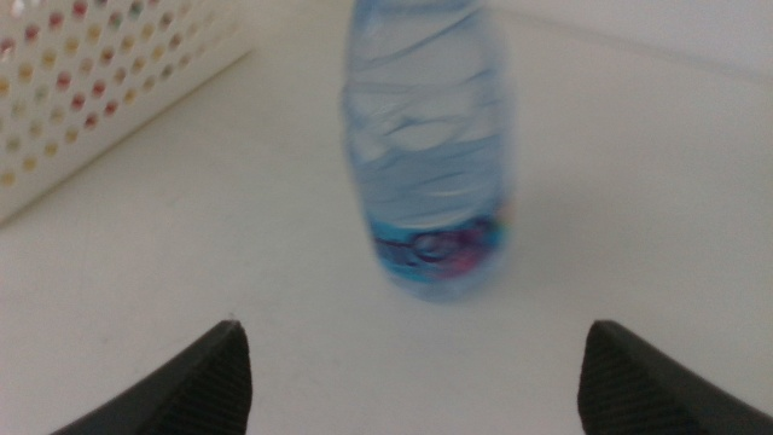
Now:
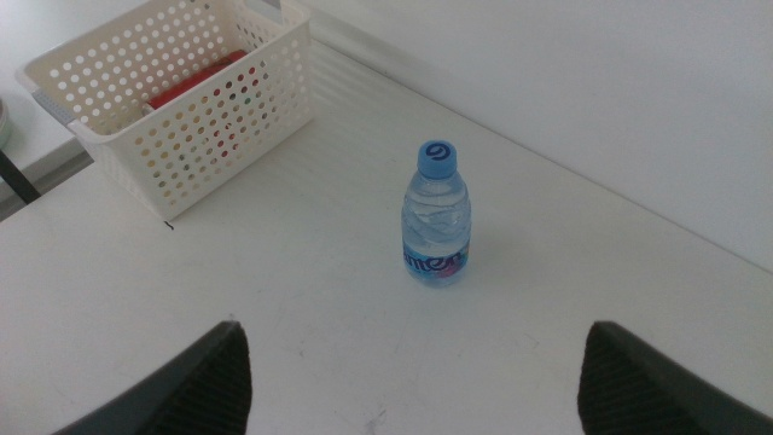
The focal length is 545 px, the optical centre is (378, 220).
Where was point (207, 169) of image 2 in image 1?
[43, 128]
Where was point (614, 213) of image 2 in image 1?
out of view
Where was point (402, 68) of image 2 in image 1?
out of view
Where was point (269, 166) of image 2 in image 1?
[170, 125]
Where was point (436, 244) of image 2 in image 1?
[424, 196]
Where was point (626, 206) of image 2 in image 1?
out of view
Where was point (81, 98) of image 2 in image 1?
out of view
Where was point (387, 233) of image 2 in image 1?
[352, 210]
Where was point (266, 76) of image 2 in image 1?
out of view
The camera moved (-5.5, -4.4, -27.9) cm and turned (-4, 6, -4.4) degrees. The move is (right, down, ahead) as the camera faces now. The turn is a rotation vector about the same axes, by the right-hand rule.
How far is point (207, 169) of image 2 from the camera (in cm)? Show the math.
Match in image 1: (43, 128)
Lens distortion: small
With the camera's turn undone = (43, 128) rotated by (4, -6, 4.4) degrees = (-37, 50)
Parallax in x = -37 - 207 = -244 px
Pixels from centre = -37 - 378 = -415 px
Depth = (focal length * move right - pixels from centre * move ahead) / parallax = (545 * (-5.5) - (-415) * (-27.9)) / (-244) = (-2997.5 - 11578.5) / (-244) = -14576 / (-244) = 59.7 cm
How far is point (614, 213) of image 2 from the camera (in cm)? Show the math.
Match in image 1: out of view, so can't triangulate
Depth by eye: about 59.3 cm
